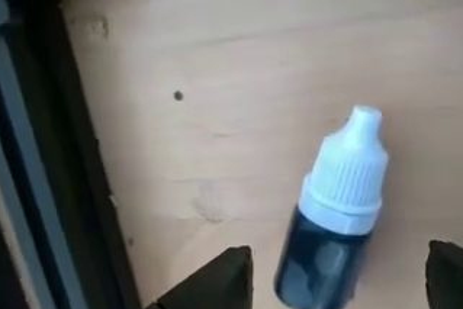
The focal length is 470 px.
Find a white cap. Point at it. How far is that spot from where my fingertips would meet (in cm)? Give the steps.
Where the fingertips would meet: at (336, 255), depth: about 11.0 cm
White cap: at (341, 189), depth: about 9.9 cm
Ahead = object depth - fingertip depth = 9.9 - 11.0 = -1.1 cm
Right of the fingertips: about 0.0 cm
Down from the fingertips: about -1.6 cm
Total distance = sqrt(ahead^2 + right^2 + down^2) = sqrt((-1.1)^2 + 0.0^2 + (-1.6)^2) = 1.9 cm
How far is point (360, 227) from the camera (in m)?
0.101
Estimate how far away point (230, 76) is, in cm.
11.5
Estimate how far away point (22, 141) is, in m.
0.119
